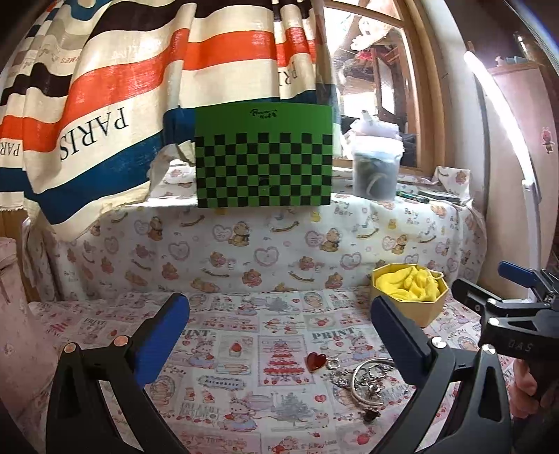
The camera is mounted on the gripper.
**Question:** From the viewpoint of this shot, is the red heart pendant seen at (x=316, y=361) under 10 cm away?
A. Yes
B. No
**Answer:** B. No

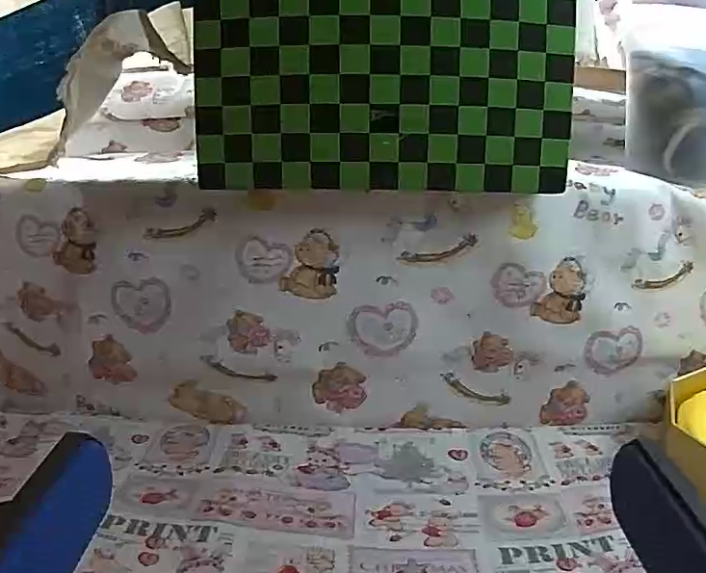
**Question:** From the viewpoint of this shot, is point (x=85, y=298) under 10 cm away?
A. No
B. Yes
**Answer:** A. No

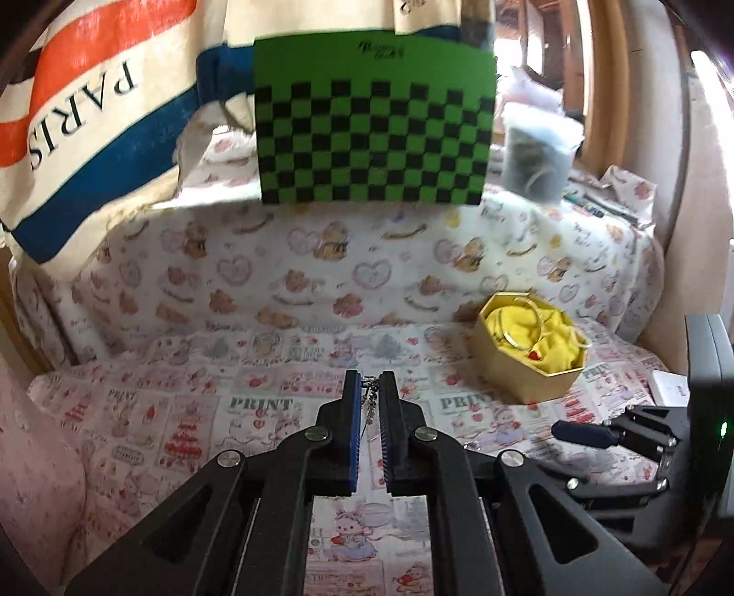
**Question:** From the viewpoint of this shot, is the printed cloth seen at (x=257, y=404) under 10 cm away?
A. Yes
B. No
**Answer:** B. No

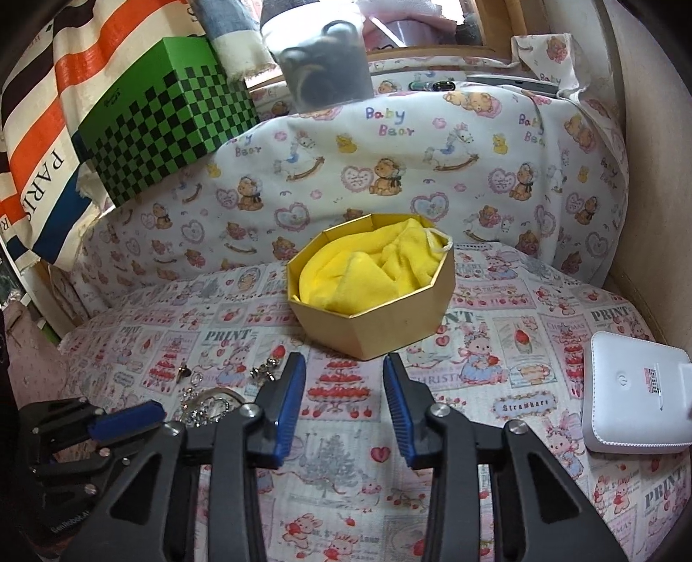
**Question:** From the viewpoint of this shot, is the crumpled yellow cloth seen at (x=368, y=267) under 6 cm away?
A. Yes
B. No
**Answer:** B. No

